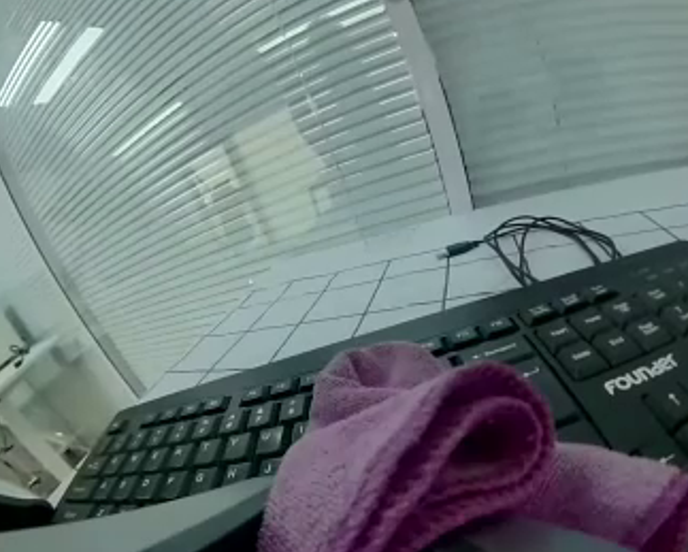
Need the closer of the spot at pixel (395, 197) and the spot at pixel (56, 226) to the camera. Format: JSON
Answer:
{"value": "spot at pixel (395, 197)"}
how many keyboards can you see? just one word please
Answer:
one
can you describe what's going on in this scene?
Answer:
a crumpled pinkish-purple cloth is resting over a black keyboard on a white surface with a grid of dark lines. a coiled black cable lies behind the keyboard. in the background there are glass panels with blinds, with bright lights reflecting in them.
From this vantage point, how far off is the spot at pixel (205, 35), in centimeters? Format: JSON
Answer:
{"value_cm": 46.1}
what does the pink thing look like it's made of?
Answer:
soft, fuzzy fabric
distance camera the spot at pixel (207, 299)
Measure in centimeters. Format: JSON
Answer:
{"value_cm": 71.3}
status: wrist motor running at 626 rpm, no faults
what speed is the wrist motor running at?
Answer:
the wrist motor is running at 626 rpm.
What's farther from the viewpoint: the cloth at pixel (407, 450) or the spot at pixel (126, 47)? Format: JSON
Answer:
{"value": "spot at pixel (126, 47)"}
